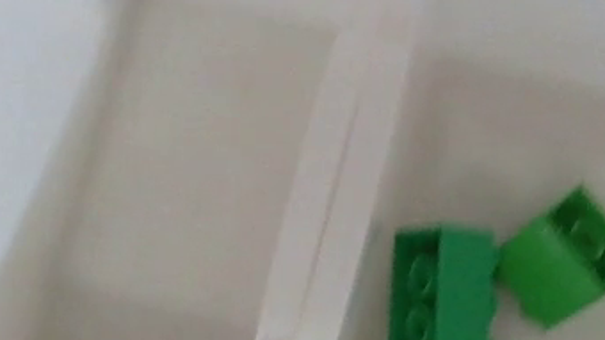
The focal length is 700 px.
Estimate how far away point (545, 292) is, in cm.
22.0
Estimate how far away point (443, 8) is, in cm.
21.5
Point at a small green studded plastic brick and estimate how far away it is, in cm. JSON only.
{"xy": [443, 301], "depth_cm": 21.5}
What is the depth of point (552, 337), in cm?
24.2
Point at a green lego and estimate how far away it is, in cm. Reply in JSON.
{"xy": [570, 257], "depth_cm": 21.6}
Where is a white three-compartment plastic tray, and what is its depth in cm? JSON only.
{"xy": [123, 107], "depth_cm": 26.9}
